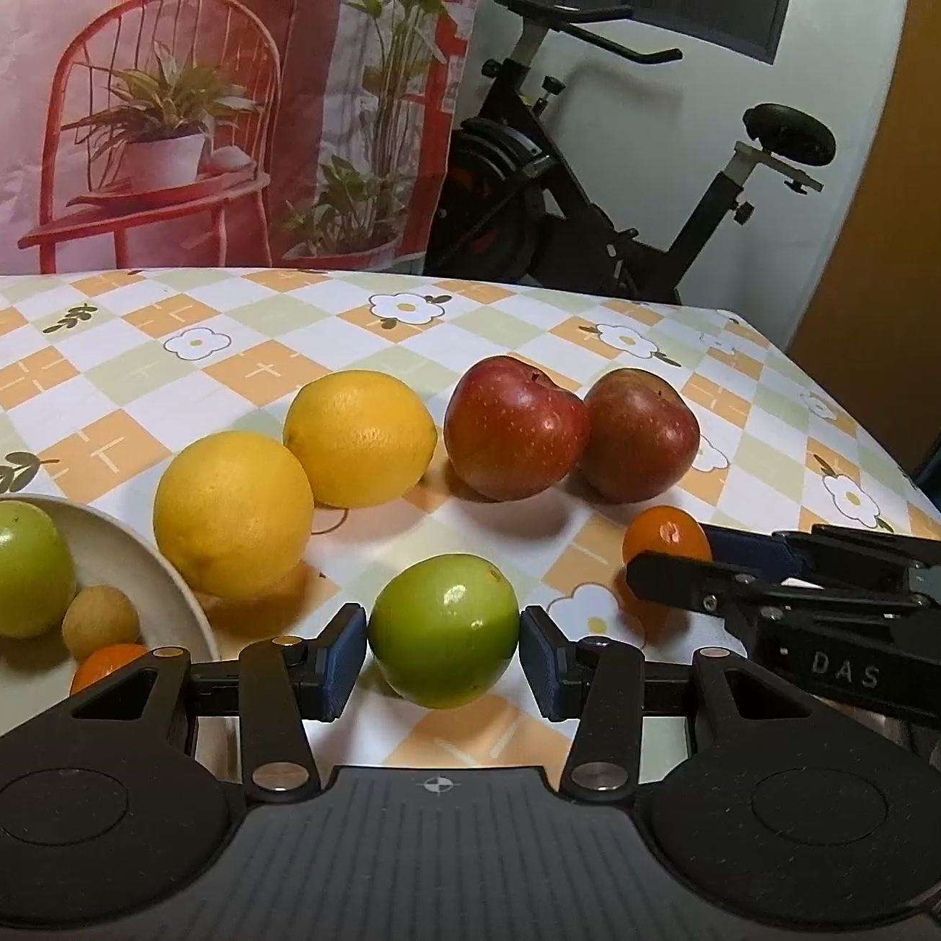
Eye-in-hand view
- 3D distance between the plate at pixel (14, 694) and the green apple at pixel (444, 625) (inches): 6
- less depth (the exercise bike vs the green apple at pixel (444, 625)): green apple
